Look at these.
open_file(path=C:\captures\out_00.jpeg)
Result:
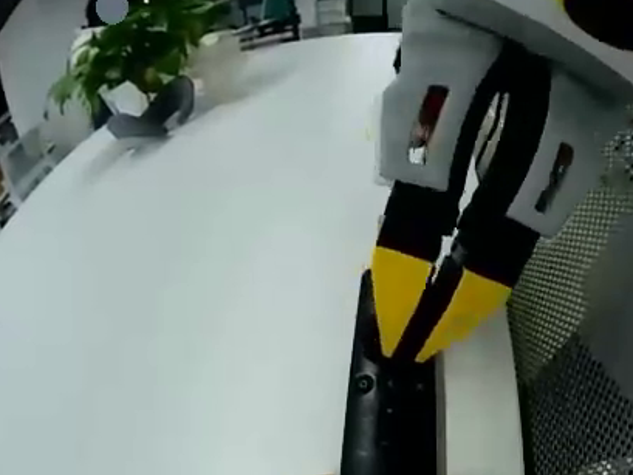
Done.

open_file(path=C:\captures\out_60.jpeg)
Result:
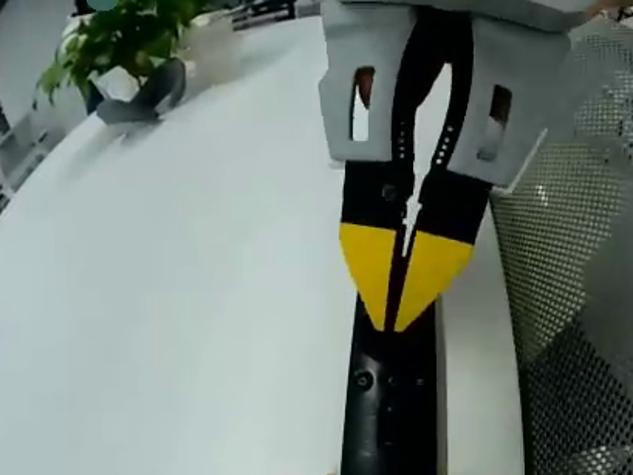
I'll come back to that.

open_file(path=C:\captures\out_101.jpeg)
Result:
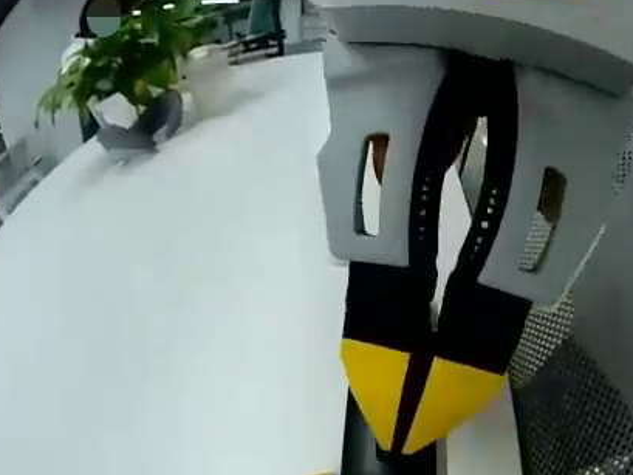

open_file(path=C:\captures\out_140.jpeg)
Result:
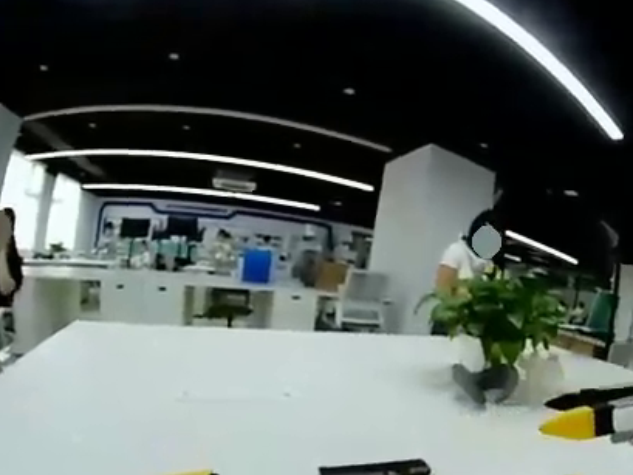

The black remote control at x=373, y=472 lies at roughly 32.4 cm from the camera.
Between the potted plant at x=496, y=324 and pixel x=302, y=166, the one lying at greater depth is pixel x=302, y=166.
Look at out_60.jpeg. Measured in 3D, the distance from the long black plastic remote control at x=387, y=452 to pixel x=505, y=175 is 11.8 cm.
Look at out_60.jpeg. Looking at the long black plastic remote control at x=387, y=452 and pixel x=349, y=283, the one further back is pixel x=349, y=283.
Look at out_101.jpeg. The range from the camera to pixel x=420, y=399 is 10.0 cm.
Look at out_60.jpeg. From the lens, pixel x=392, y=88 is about 10.4 cm away.
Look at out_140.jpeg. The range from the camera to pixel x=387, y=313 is 312.2 cm.
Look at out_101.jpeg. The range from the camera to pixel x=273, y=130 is 45.0 cm.
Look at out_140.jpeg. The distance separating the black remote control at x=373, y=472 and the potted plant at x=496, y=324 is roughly 51.4 cm.
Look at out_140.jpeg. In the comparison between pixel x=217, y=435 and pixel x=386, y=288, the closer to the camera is pixel x=217, y=435.
